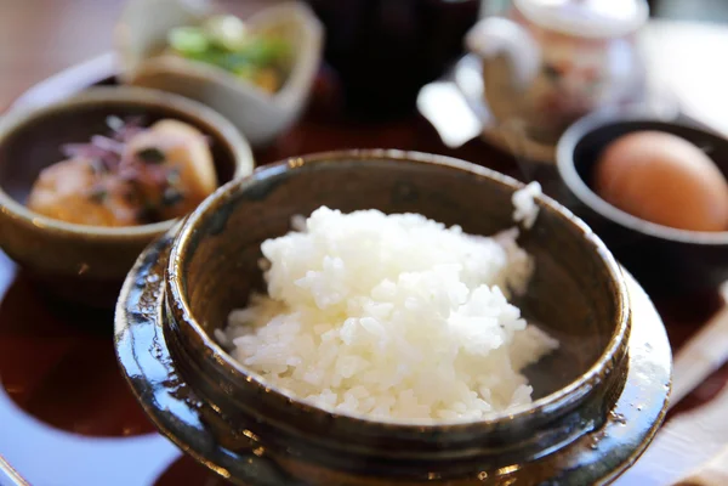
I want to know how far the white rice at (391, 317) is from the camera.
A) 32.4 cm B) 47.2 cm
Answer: A) 32.4 cm
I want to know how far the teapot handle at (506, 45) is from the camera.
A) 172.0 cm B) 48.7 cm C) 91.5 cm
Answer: B) 48.7 cm
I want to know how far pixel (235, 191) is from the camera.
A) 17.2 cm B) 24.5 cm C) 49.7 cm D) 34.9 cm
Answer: D) 34.9 cm
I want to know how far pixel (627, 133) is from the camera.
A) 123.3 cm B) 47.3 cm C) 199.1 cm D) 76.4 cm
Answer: B) 47.3 cm
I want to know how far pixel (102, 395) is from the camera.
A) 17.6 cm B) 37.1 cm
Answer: B) 37.1 cm
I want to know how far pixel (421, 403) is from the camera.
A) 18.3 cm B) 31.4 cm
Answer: B) 31.4 cm
